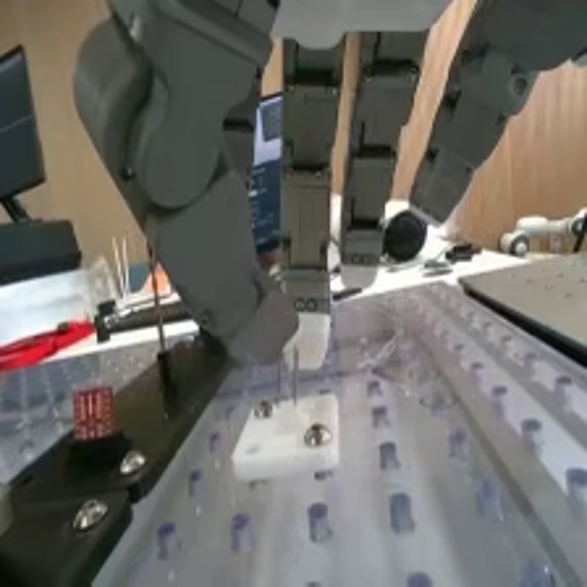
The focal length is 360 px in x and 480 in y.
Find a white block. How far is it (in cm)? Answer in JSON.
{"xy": [281, 452], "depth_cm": 12.7}
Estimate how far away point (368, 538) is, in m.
0.096
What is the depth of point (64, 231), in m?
1.248
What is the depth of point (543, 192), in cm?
235.4
